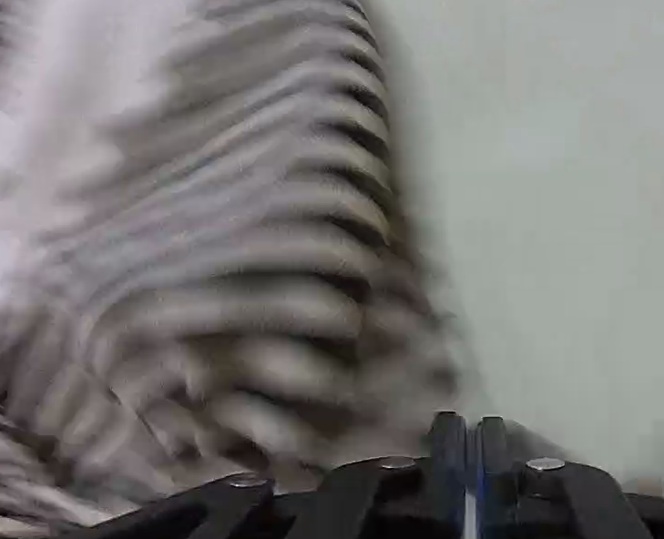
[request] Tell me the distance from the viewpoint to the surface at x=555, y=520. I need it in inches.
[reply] 3.4 inches
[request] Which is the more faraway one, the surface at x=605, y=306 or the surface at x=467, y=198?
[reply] The surface at x=467, y=198
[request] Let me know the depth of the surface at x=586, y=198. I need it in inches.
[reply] 7.7 inches
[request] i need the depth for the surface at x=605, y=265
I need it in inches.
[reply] 7.3 inches
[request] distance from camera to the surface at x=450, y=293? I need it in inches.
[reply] 8.3 inches
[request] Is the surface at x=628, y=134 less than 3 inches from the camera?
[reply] Nope
